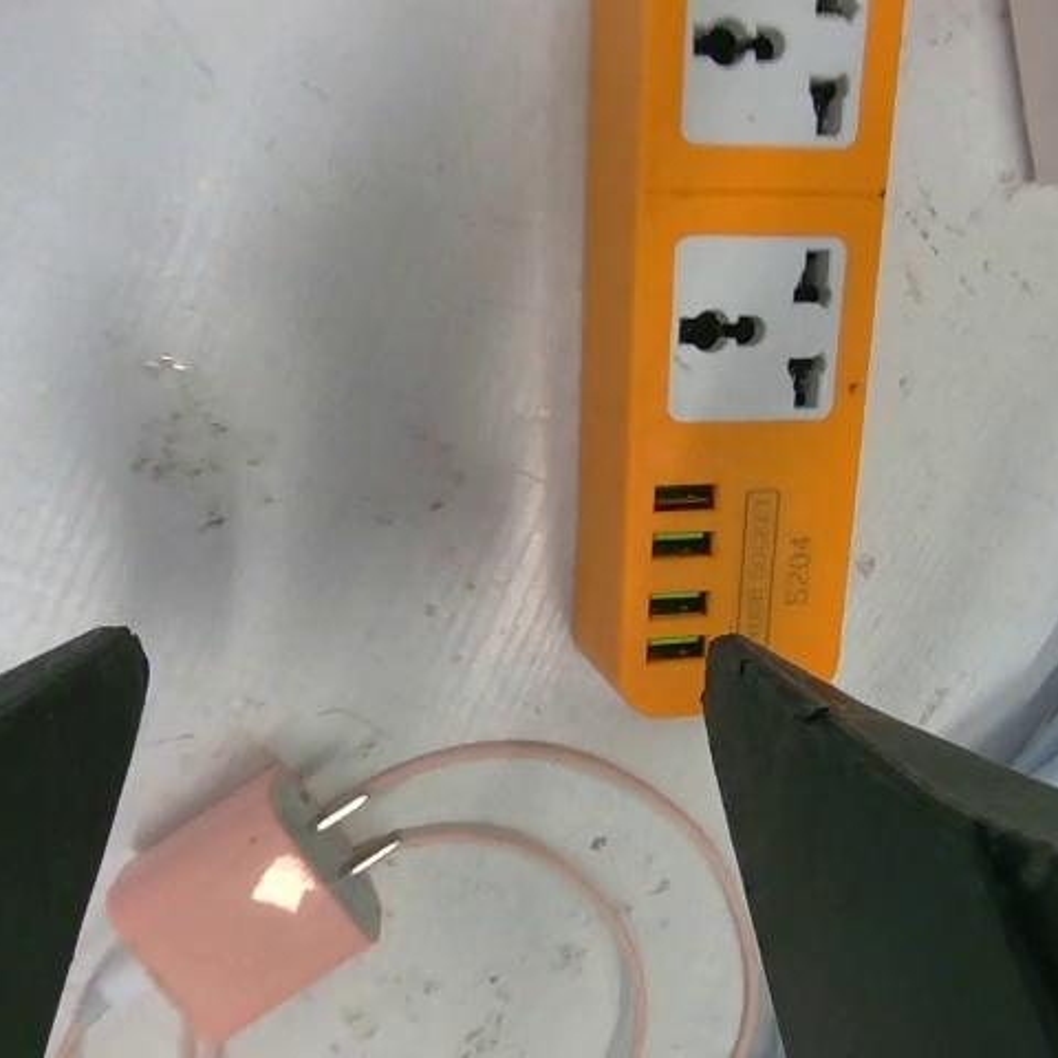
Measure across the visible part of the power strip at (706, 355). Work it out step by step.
Actual size ≈ 5.4 cm
Endpoints: (584, 352), (866, 360)
Apparent size = √((866 - 584)² + (360 - 352)²) = 282 px
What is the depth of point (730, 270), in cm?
17.4
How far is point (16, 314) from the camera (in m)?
0.187
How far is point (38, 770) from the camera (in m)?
0.113
